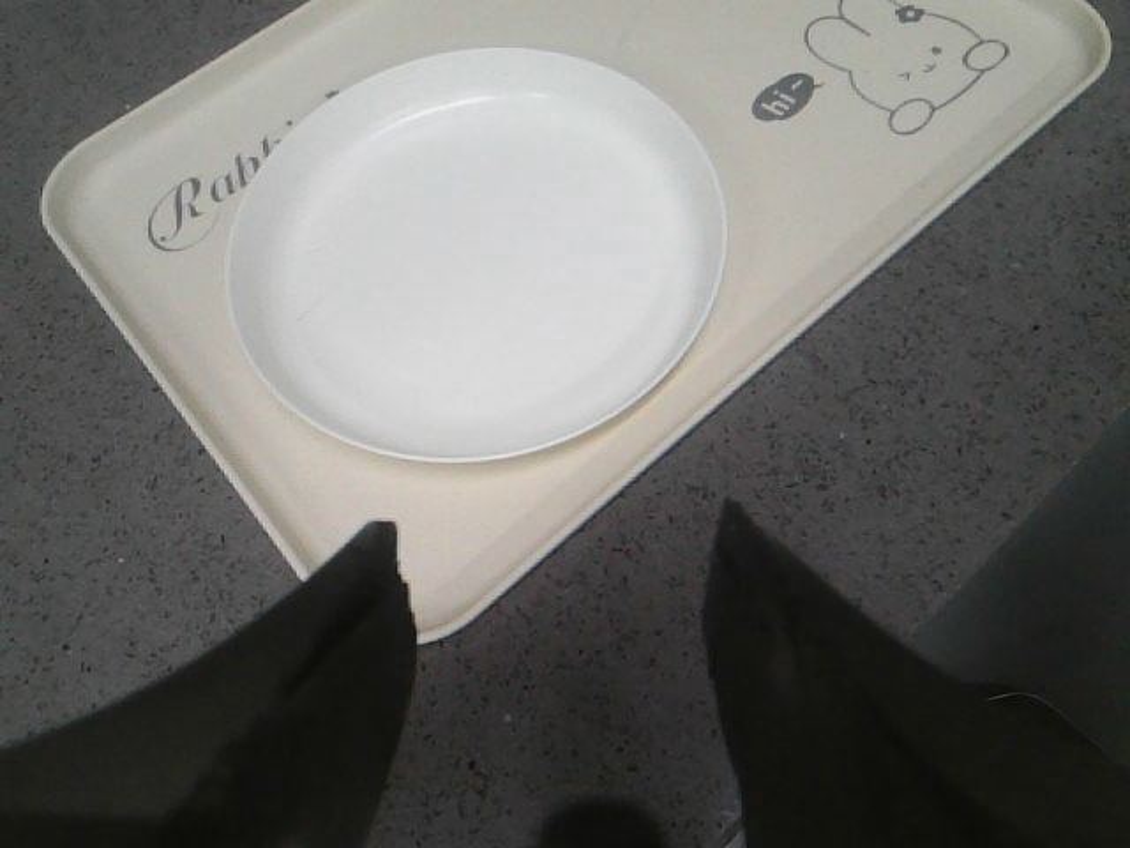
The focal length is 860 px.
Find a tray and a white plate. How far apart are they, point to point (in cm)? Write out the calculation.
Tray: pixel (837, 151), depth ≈ 34.6 cm
White plate: pixel (477, 255), depth ≈ 33.6 cm
Offset across the image ≈ 14.9 cm
Depth offset = 34.6 − 33.6 = 1.0 cm
Straight-line distance = √(offset across the image² + depth offset²) = √(14.9² + 1.0²) = 14.9 cm
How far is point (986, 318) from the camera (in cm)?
30.8
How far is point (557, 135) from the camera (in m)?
0.359
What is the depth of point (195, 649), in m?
0.279
